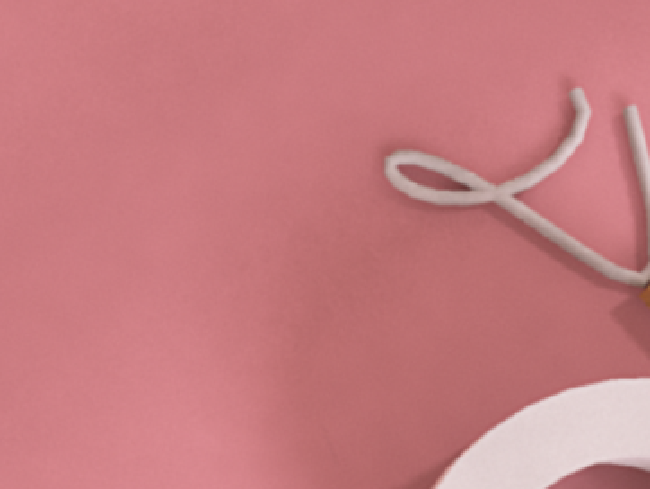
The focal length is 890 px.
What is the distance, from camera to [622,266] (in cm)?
23.7

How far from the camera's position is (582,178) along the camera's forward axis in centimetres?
24.5

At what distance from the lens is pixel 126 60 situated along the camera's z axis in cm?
26.8

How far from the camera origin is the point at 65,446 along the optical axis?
23.8 cm

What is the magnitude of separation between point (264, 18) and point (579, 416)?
15.1 centimetres

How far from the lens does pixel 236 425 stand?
23.5cm

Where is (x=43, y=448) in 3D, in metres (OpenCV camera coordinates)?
(-0.076, 0.055, 0.238)

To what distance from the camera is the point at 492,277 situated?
0.786 ft

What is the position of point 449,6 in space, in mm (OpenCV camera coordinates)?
(36, -69, 263)

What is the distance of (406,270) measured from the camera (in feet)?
0.795

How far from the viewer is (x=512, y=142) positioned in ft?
0.819

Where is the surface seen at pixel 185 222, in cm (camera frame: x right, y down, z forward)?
(-3.9, -0.6, 25.2)

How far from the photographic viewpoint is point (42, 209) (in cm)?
25.7
